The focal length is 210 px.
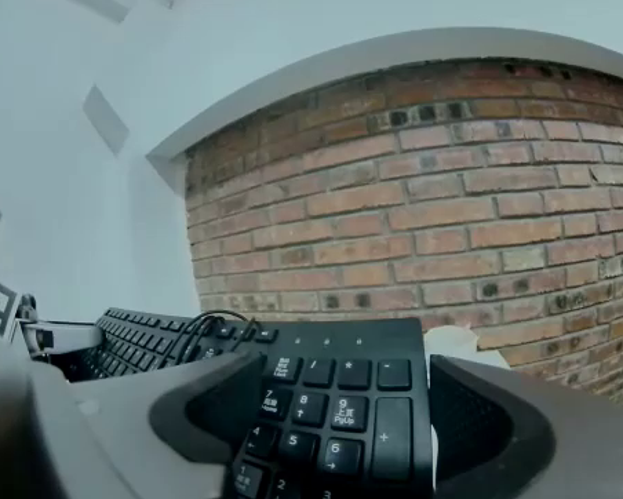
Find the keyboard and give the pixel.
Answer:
[331, 407]

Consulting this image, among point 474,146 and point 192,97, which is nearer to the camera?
point 474,146

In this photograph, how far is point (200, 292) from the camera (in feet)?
2.290

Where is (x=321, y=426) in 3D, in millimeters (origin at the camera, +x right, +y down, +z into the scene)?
(2, 75, 72)

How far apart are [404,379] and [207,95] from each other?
0.643 m

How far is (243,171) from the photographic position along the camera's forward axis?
59.0cm

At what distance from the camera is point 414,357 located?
0.084m

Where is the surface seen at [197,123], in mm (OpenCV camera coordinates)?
(-314, -338, 497)

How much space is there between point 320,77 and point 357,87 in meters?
0.100

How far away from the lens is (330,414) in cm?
7.5

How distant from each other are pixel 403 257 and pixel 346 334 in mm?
369

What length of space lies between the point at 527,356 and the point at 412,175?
508 mm

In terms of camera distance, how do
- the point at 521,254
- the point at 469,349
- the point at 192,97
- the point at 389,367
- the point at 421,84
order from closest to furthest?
the point at 389,367
the point at 469,349
the point at 521,254
the point at 421,84
the point at 192,97

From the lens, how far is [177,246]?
67.3 cm

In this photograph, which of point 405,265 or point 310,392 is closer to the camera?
point 310,392

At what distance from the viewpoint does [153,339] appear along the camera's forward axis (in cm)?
13.5

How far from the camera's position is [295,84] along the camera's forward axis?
421 mm

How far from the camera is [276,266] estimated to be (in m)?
0.556
